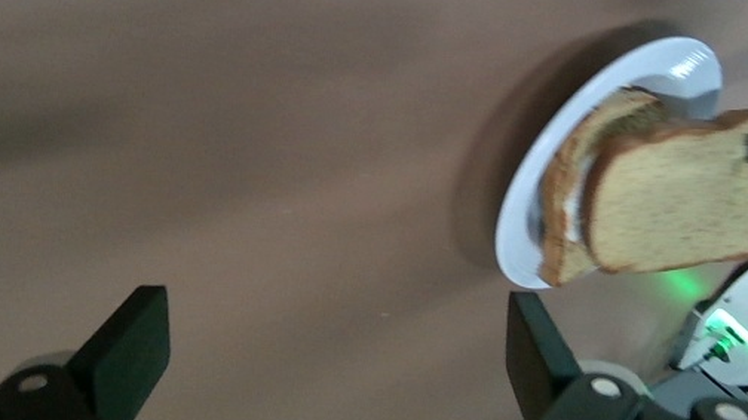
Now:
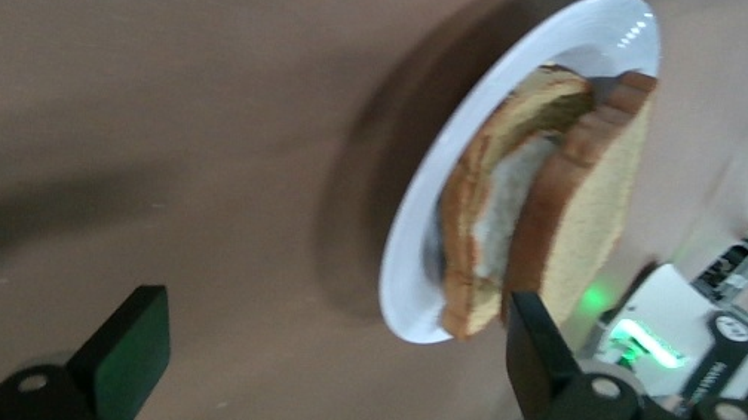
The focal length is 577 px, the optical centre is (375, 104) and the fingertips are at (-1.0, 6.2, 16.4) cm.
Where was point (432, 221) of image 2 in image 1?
[534, 199]
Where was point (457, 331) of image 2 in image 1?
[551, 281]
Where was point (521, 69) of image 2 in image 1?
[604, 90]
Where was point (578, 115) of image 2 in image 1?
[651, 123]
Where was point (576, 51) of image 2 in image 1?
[649, 77]
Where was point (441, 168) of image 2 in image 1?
[540, 161]
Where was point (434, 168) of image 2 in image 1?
[535, 160]
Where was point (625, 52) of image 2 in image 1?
[690, 79]
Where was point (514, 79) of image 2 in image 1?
[597, 97]
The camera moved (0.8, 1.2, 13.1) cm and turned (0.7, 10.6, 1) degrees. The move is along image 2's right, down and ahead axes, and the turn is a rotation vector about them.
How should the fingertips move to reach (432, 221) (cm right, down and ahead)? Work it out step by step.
In image 1: (534, 199)
Lens distortion: small
Corrected for the turn = (534, 199) rotated by (-0.7, -10.6, -1) degrees = (425, 201)
Shift in y = 201 − 221 = -20 px
Pixels from centre = 201 − 104 = 97 px
Depth = (focal length × move down − pixels from centre × move ahead) / shift = (577 × 1.2 − 97 × 13.1) / (-20) = (692.4 − 1270.7) / (-20) = -578.3 / (-20) = 28.9 cm
Right of the camera = (x − centre x) × depth / focal length = (432 − 375) × 28.9 / 577 = 2.9 cm
Down from the camera = (y − centre y) × depth / focal length = (221 − 104) × 28.9 / 577 = 5.9 cm
Offset = (right, down, depth) − fingertips = (2.9, 5.9, 28.9) − (-1.0, 6.2, 16.4) = (3.9, -0.3, 12.5) cm
If I closed now, would that point be between the fingertips? no
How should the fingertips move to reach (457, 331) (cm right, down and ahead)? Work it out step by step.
In image 1: (551, 281)
Lens distortion: small
Corrected for the turn = (551, 281) rotated by (-0.7, -10.6, -1) degrees = (443, 280)
Shift in y = 280 − 331 = -51 px
Pixels from centre = 280 − 104 = 176 px
Depth = (focal length × move down − pixels from centre × move ahead) / shift = (577 × 1.2 − 176 × 13.1) / (-51) = (692.4 − 2305.6) / (-51) = -1613.2 / (-51) = 31.6 cm
Right of the camera = (x − centre x) × depth / focal length = (457 − 375) × 31.6 / 577 = 4.5 cm
Down from the camera = (y − centre y) × depth / focal length = (331 − 104) × 31.6 / 577 = 12.4 cm
Offset = (right, down, depth) − fingertips = (4.5, 12.4, 31.6) − (-1.0, 6.2, 16.4) = (5.5, 6.2, 15.2) cm
If I closed now, would that point be between the fingertips? no
